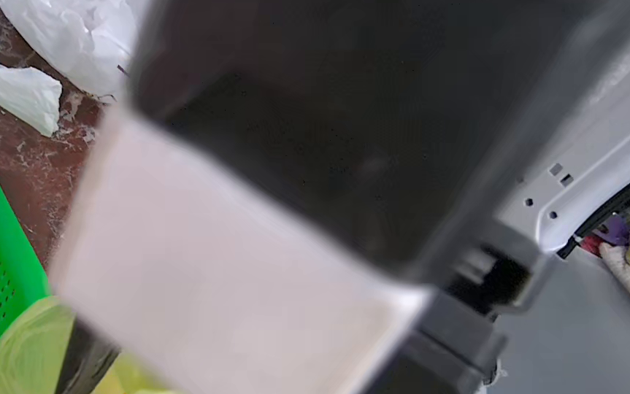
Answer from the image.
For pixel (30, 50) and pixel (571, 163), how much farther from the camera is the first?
About 10.7 centimetres
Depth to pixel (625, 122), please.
About 40.1 centimetres
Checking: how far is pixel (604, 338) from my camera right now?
About 74.2 centimetres
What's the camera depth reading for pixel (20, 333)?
About 14.1 centimetres
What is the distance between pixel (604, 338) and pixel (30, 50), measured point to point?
About 79.8 centimetres
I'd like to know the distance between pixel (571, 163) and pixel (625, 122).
About 3.8 centimetres
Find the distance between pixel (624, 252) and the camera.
About 89.1 centimetres
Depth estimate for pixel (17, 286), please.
About 26.7 centimetres
